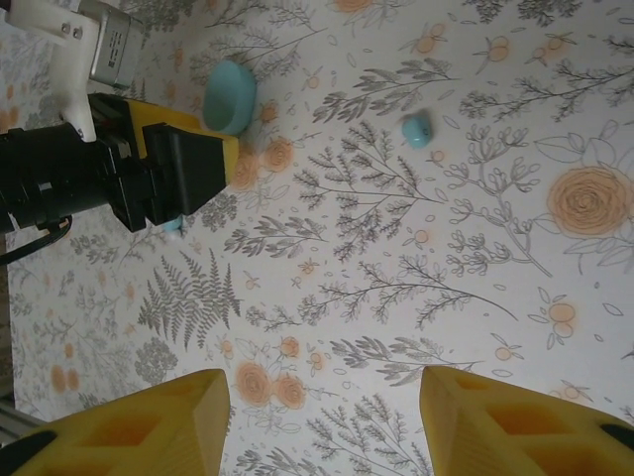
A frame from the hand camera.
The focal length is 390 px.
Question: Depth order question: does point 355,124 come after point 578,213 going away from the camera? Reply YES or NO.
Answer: YES

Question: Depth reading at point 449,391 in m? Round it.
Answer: ~0.08 meters

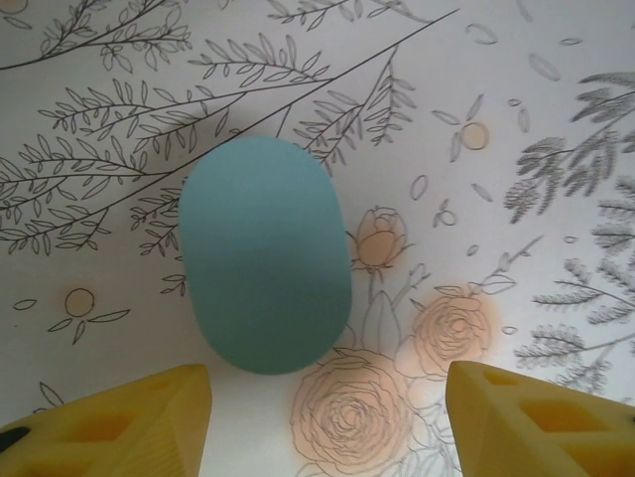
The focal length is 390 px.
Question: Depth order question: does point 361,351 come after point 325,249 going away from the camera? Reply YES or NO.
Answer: YES

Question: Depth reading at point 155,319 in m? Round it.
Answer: ~0.11 meters

